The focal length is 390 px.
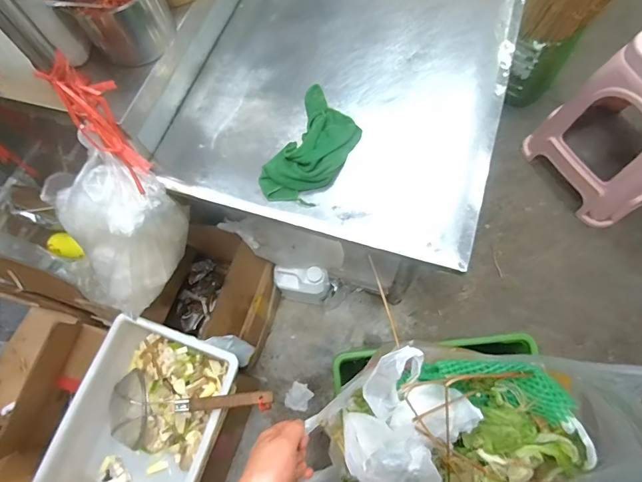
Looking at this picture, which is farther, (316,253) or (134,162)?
(316,253)

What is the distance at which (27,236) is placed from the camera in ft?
3.80

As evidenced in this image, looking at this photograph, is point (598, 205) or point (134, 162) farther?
point (598, 205)

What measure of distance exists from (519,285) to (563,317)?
16.4cm

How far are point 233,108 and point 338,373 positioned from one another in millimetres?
552

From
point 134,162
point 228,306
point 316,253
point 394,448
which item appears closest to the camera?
point 394,448

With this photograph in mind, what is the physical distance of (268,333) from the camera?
1.26 m

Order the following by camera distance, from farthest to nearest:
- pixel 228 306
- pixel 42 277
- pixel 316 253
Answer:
pixel 42 277, pixel 316 253, pixel 228 306

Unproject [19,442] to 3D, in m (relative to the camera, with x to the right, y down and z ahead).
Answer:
(-0.672, 0.449, 0.865)

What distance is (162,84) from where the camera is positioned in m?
0.69

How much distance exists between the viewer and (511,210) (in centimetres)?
138.5

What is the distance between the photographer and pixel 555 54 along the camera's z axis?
133.4 cm

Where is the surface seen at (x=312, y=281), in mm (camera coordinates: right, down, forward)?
(-25, 115, 1093)

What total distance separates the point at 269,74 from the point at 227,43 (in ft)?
0.46

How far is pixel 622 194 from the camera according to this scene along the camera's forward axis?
3.825 ft

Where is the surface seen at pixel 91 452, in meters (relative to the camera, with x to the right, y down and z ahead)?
(-0.538, 0.496, 0.910)

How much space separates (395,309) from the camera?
125.6 centimetres

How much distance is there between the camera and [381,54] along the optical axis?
0.80m

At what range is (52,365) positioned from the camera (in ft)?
3.13

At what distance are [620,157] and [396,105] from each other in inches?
46.14

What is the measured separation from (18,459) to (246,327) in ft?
1.83

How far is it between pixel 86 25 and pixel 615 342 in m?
1.55

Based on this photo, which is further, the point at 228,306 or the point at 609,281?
the point at 609,281
